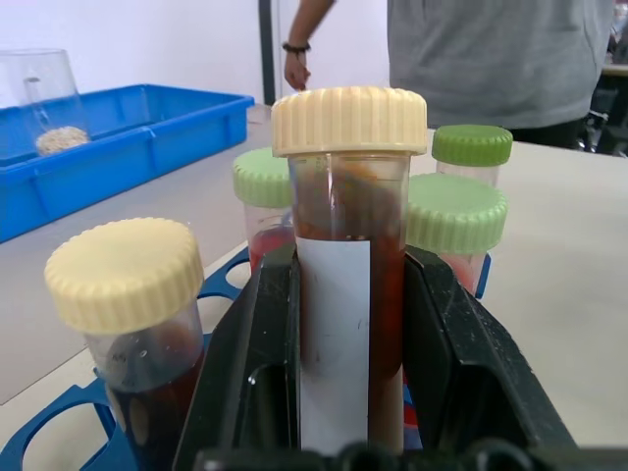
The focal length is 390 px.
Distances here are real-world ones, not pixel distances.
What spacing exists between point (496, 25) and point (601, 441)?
753 mm

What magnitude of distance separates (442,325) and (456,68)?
835mm

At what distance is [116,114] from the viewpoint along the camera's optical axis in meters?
0.569

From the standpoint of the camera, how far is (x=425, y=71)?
31.83 inches

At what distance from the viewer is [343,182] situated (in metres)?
0.072

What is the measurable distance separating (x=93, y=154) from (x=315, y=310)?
0.348 metres

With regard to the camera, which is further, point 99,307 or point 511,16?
point 511,16

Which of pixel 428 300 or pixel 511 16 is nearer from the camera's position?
pixel 428 300

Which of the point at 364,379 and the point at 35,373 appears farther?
the point at 35,373

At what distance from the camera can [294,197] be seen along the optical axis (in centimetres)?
8.0

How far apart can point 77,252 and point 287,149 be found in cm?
5.8

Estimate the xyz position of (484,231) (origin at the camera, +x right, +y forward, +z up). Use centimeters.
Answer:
(5.0, 11.4, 0.2)

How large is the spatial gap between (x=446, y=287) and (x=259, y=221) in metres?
0.088

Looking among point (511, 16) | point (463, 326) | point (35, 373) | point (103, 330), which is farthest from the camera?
point (511, 16)

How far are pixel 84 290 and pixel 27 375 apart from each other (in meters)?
0.178

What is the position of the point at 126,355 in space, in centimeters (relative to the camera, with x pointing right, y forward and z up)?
(-4.5, 9.2, -2.8)

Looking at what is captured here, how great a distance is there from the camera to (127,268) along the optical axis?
0.283 ft

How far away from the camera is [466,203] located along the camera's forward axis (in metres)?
0.120

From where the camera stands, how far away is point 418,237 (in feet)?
0.396

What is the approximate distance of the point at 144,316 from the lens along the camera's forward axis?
84 millimetres

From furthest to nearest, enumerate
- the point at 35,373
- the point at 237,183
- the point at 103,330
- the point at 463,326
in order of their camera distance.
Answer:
the point at 35,373, the point at 237,183, the point at 103,330, the point at 463,326

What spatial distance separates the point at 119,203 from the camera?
399 mm

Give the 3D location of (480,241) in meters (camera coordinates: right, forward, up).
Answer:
(0.050, 0.115, -0.002)
